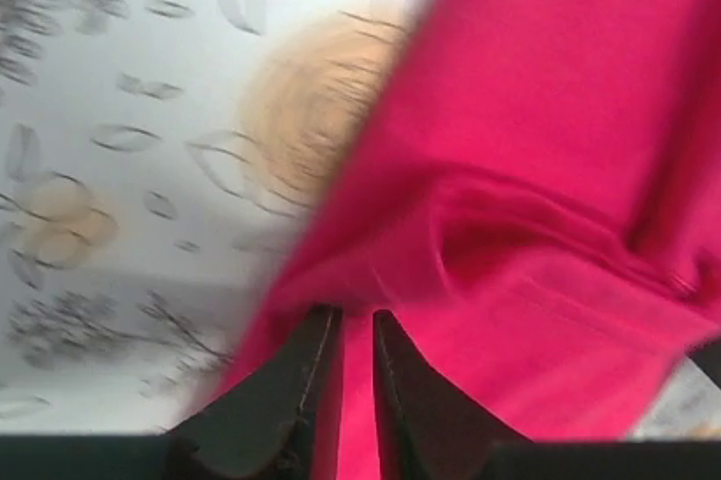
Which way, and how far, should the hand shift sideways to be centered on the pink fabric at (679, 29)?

7.0 centimetres right.

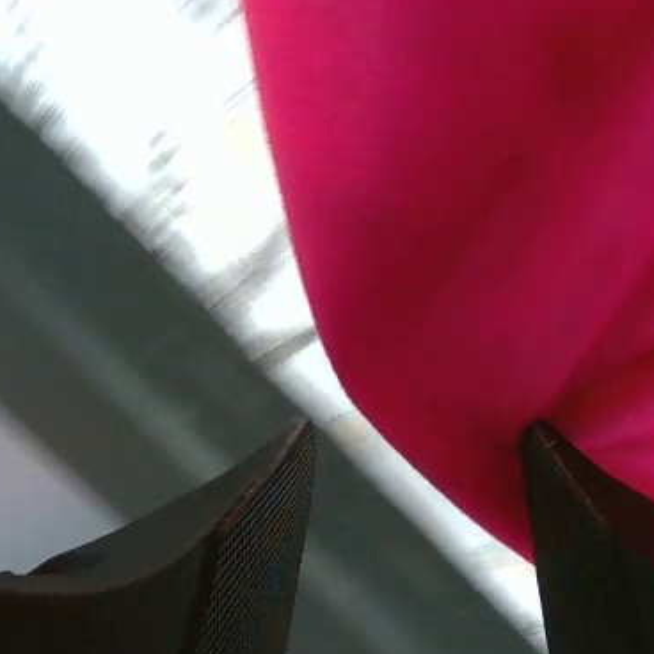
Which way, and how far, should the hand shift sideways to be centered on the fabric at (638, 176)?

3.4 centimetres right.

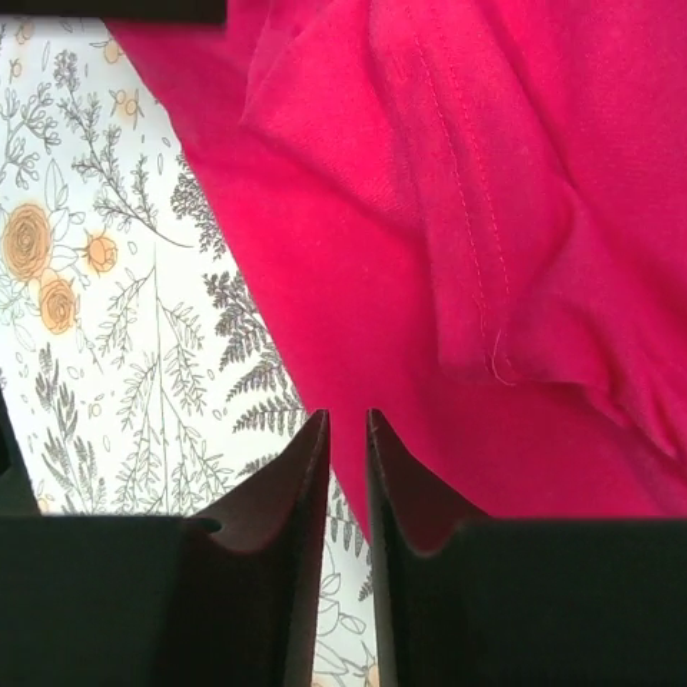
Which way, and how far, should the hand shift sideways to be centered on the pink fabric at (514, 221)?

4.5 centimetres right.

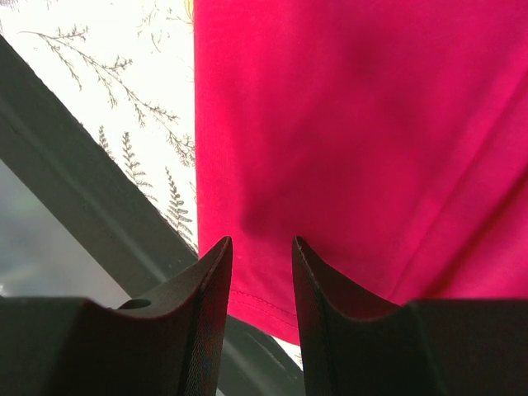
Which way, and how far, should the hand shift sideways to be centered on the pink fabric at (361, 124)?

3.4 centimetres right.

